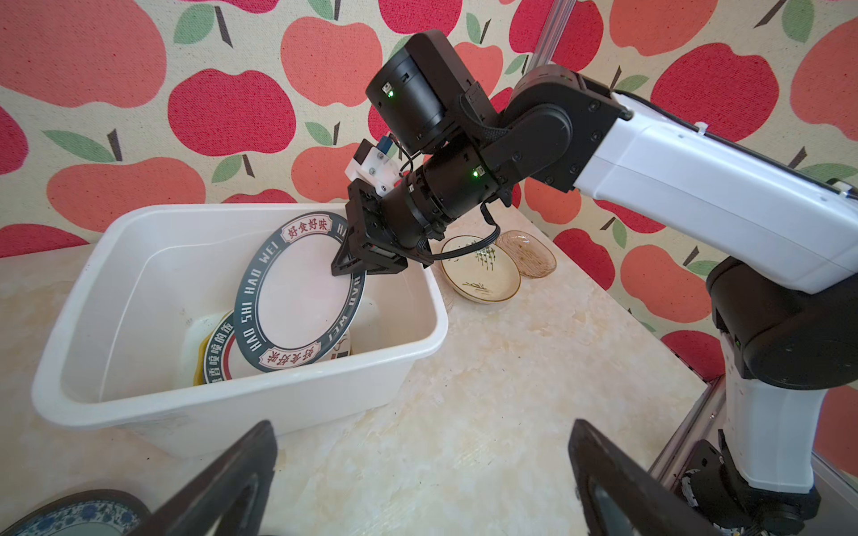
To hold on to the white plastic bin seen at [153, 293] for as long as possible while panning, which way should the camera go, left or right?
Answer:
Left.
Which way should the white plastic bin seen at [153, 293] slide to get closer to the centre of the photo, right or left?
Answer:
Right.
